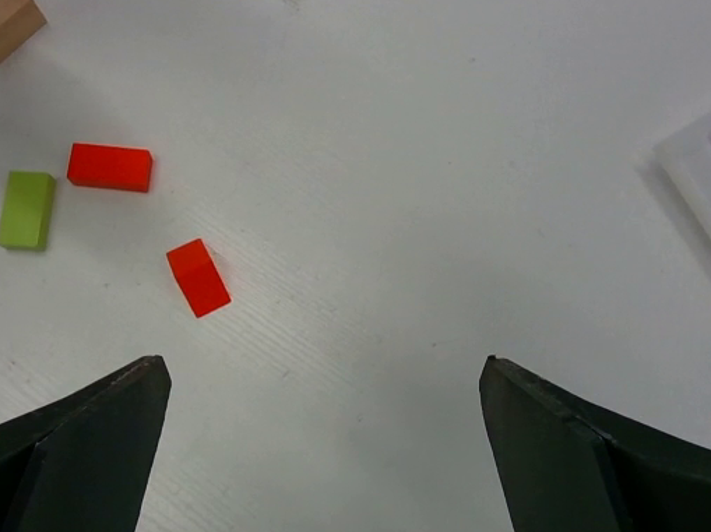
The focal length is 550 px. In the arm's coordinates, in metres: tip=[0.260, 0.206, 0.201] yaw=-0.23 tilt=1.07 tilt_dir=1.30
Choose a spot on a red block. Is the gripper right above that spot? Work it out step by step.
Red block: at (112, 168)
Going straight down, the gripper lands at: (301, 392)
Error right in the image: about -0.124 m
Error up in the image: about 0.142 m
Image right, in the arm's axes = (cos(yaw), sin(yaw)) = (cos(-0.23), sin(-0.23)) = (0.974, -0.228)
Image up, in the arm's axes = (-sin(yaw), cos(yaw)) = (0.228, 0.974)
Move = error right * image right + error up * image up = -0.124 * (0.974, -0.228) + 0.142 * (0.228, 0.974) = (-0.088, 0.167) m
New position = tip + move = (0.260, 0.206) + (-0.088, 0.167) = (0.172, 0.373) m
Distance to move = sqrt((-0.088)^2 + 0.167^2) = 0.189 m
Lined up (within 0.02 m)? 0.189 >= 0.02, so no
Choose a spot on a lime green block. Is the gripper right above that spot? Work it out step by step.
Lime green block: at (25, 217)
Going straight down, the gripper lands at: (301, 392)
Error right in the image: about -0.174 m
Error up in the image: about 0.107 m
Image right, in the arm's axes = (cos(yaw), sin(yaw)) = (cos(-0.23), sin(-0.23)) = (0.974, -0.228)
Image up, in the arm's axes = (-sin(yaw), cos(yaw)) = (0.228, 0.974)
Move = error right * image right + error up * image up = -0.174 * (0.974, -0.228) + 0.107 * (0.228, 0.974) = (-0.145, 0.144) m
New position = tip + move = (0.260, 0.206) + (-0.145, 0.144) = (0.115, 0.350) m
Distance to move = sqrt((-0.145)^2 + 0.144^2) = 0.204 m
Lined up (within 0.02 m)? 0.204 >= 0.02, so no
